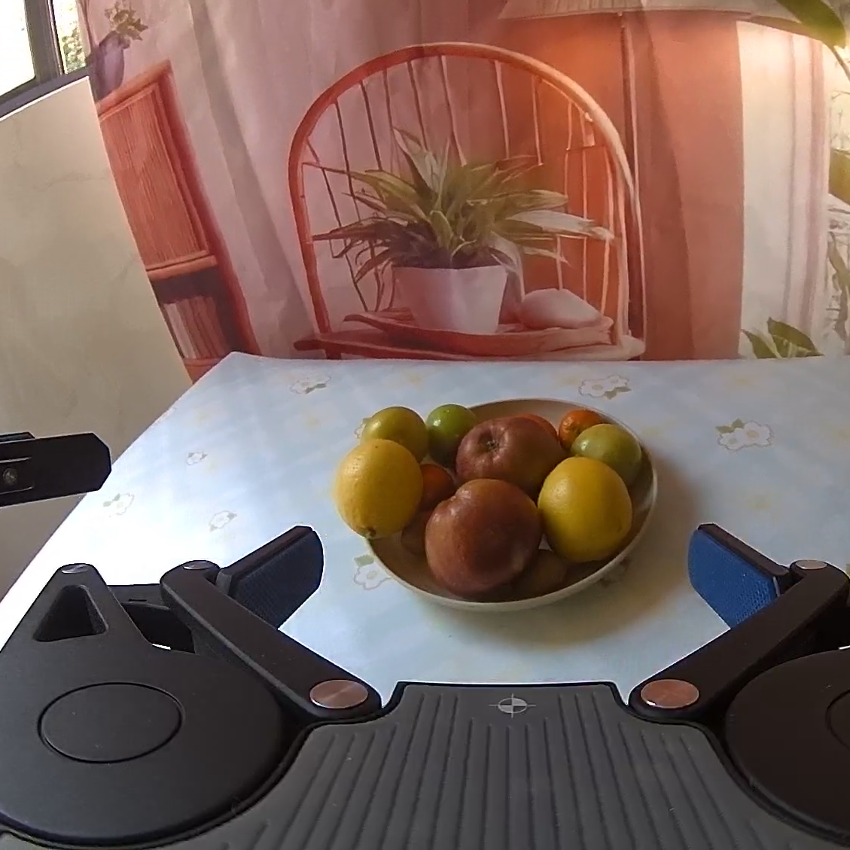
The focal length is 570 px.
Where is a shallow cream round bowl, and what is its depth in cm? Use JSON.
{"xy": [408, 569], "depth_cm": 32.8}
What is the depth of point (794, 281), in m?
0.541
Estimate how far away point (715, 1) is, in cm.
39.4
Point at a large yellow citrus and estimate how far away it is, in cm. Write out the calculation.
Location: (583, 501)
Opposite edges: (573, 457), (598, 559)
Size in pixels = √((598 - 573)² + (559 - 457)²) = 105 px
Physical size ≈ 6.1 cm
Distance from the camera = focal length · physical size / size in pixels = 570 · 6.1 / 105 = 33.1 cm
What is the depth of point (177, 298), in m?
0.751
